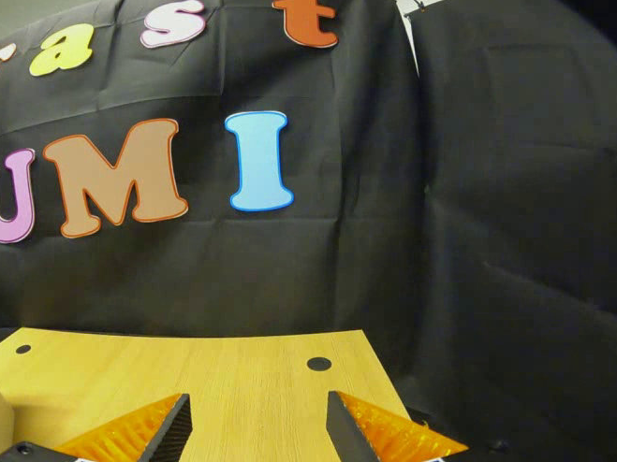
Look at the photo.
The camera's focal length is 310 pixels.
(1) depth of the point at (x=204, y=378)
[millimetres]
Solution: Approx. 576mm.
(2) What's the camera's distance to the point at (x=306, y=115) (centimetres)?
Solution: Approx. 82.2cm.
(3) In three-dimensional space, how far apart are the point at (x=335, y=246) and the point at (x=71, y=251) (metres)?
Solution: Approx. 0.763m.
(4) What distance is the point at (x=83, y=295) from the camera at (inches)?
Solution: Approx. 27.7in.
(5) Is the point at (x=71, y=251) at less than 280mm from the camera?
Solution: No.
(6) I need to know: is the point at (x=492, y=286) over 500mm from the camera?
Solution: Yes.
